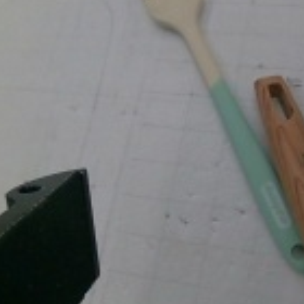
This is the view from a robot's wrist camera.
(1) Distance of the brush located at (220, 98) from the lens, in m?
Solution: The camera is separated from the brush located at (220, 98) by 0.248 m.
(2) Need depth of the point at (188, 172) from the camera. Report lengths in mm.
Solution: The range from the camera to the point at (188, 172) is 248 mm.
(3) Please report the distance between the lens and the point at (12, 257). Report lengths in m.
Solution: From the lens, the point at (12, 257) is about 0.079 m away.
